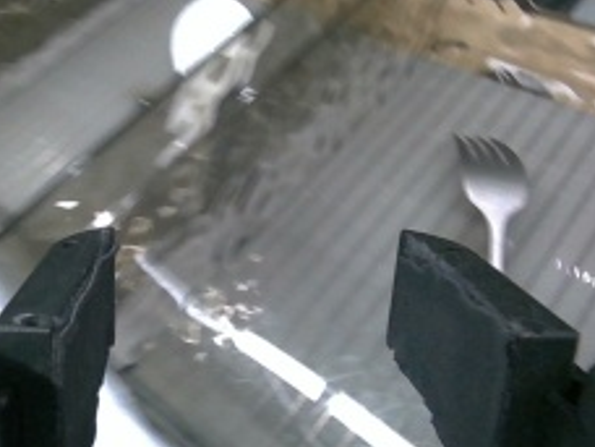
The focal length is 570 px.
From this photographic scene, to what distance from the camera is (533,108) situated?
30.0 centimetres

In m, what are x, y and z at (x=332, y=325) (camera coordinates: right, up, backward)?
(0.013, -0.040, -0.227)

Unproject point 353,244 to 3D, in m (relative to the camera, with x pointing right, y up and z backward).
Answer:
(0.022, -0.009, -0.248)

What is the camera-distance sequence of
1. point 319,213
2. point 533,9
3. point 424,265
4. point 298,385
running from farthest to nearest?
point 533,9, point 319,213, point 298,385, point 424,265

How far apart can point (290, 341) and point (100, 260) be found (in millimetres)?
147

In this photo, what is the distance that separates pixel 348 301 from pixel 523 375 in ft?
0.522

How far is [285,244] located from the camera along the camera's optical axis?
0.814 feet

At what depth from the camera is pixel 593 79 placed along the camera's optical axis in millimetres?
296

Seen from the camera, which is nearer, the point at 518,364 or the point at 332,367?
the point at 518,364

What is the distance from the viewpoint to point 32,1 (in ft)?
1.026

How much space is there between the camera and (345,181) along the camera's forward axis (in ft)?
0.879

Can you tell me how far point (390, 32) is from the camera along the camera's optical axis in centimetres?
27.9

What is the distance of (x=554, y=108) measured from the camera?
30.1 cm

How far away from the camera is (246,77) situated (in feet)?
0.691

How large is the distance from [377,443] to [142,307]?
10.2 cm

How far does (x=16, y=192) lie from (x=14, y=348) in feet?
0.753

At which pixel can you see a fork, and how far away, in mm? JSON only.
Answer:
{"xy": [491, 192], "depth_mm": 242}

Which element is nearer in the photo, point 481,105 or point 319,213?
point 319,213
